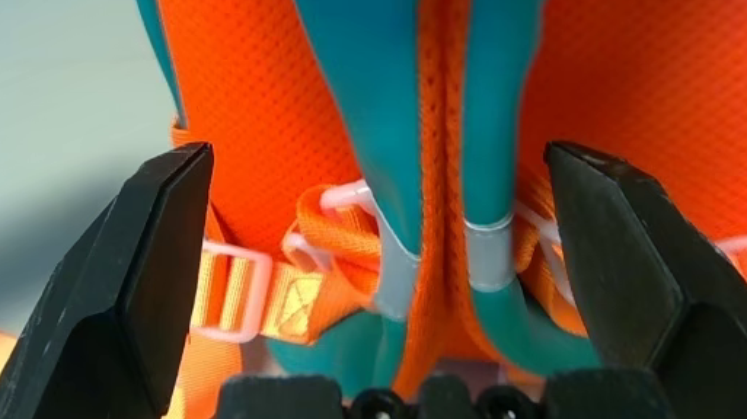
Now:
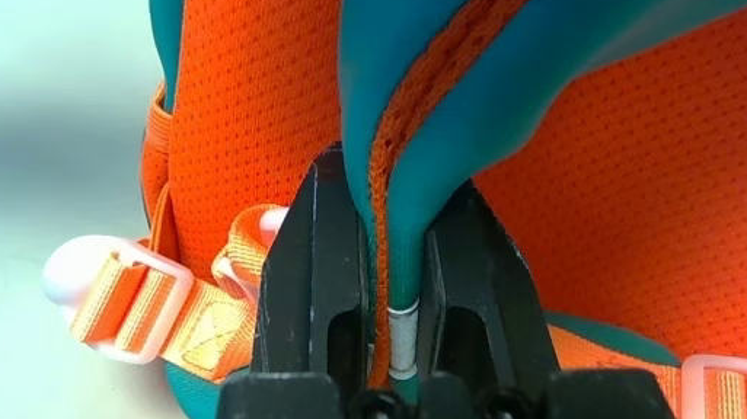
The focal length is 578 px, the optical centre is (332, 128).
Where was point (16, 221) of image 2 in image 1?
out of view
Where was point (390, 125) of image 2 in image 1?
moved
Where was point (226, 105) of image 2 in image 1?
moved
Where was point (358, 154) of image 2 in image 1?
moved
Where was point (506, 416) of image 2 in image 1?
on the gripper
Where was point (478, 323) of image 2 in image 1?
on the gripper
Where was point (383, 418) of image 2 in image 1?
on the gripper
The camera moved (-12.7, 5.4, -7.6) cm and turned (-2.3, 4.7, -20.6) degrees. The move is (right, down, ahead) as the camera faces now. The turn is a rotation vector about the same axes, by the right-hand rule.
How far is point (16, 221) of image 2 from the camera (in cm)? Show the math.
Match in image 1: out of view, so can't triangulate
Estimated depth ≈ 25.3 cm
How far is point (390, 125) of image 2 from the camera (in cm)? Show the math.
Match in image 1: it moved, so can't triangulate
Estimated depth ≈ 8.5 cm
